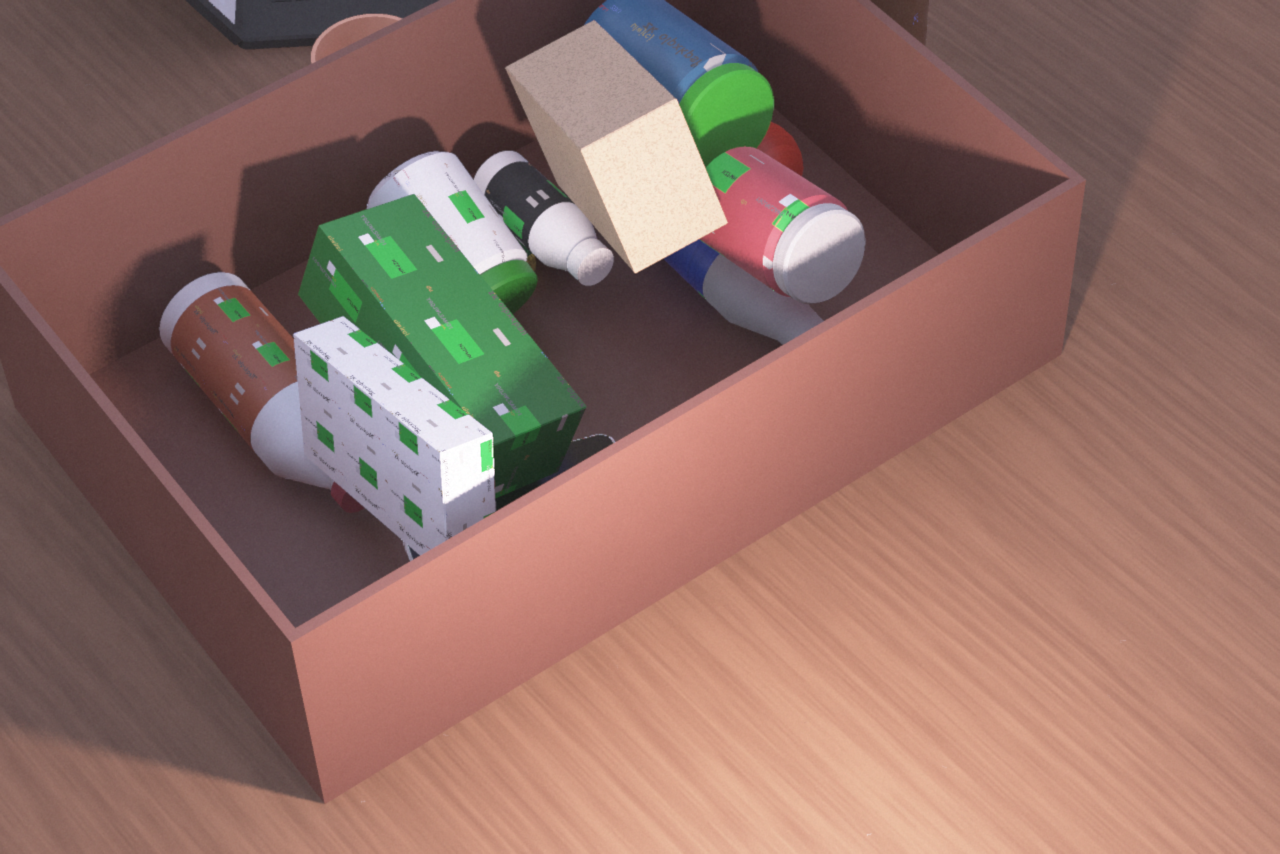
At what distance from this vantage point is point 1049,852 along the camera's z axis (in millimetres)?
1657

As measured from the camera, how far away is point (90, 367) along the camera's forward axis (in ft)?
6.274

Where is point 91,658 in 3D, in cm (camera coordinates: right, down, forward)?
(-35.0, 14.8, 176.6)

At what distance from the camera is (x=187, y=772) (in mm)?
1709

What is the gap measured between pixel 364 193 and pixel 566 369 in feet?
0.669

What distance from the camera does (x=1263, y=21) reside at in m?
2.122

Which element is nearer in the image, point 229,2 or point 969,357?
point 969,357

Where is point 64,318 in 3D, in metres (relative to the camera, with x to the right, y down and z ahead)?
(-0.388, -0.073, 1.866)

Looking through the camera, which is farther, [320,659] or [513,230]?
[513,230]

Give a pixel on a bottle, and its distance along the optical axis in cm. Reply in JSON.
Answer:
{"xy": [543, 217], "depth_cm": 190.5}

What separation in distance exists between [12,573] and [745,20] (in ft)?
2.195

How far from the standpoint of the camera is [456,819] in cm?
168.2

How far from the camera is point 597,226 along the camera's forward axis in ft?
6.060

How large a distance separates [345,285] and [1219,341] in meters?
0.604

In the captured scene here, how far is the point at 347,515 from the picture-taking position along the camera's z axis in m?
1.831

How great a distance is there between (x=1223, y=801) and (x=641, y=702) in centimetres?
36.1

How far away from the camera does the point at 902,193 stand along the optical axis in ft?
6.466

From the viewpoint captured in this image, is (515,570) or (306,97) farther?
(306,97)
